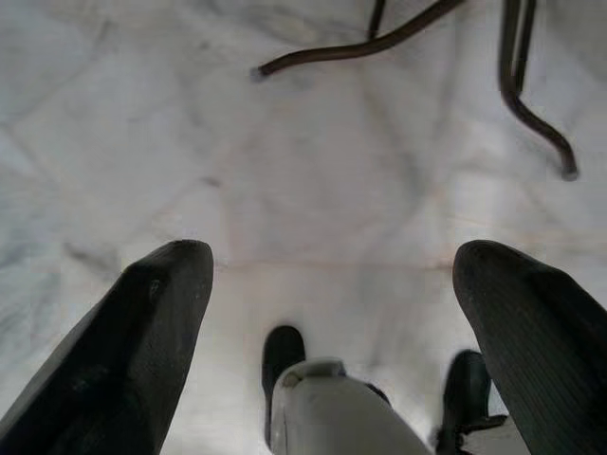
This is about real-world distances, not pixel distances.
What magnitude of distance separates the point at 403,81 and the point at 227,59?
0.378 meters

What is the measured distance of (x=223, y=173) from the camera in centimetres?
73.2

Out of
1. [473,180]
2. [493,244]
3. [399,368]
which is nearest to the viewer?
[493,244]

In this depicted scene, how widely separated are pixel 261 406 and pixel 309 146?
487 mm

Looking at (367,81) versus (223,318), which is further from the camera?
(367,81)

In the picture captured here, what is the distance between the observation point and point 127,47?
0.821 m

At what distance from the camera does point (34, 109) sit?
805 millimetres

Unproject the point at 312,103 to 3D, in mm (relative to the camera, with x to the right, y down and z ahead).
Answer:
(13, -260, 802)

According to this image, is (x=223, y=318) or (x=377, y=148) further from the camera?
(x=377, y=148)

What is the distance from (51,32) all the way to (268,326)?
2.583 feet

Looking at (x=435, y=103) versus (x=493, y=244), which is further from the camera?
(x=435, y=103)

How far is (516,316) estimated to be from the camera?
0.075m

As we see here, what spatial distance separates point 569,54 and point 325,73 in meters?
0.550

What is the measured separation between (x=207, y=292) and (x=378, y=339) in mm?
603

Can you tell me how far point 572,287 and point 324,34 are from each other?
2.867 ft

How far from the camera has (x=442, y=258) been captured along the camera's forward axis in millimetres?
699

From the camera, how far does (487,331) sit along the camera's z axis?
0.290ft

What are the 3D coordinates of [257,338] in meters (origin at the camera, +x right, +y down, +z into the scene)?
(-0.082, 0.187, 0.652)

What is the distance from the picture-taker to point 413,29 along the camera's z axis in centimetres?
54.9

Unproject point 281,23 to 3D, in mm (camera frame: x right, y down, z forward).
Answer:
(-54, -444, 829)

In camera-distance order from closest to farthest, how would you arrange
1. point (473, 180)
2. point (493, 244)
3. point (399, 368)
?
point (493, 244), point (399, 368), point (473, 180)

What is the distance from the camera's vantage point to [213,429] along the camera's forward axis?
62.0 cm

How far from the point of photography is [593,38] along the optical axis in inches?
34.00
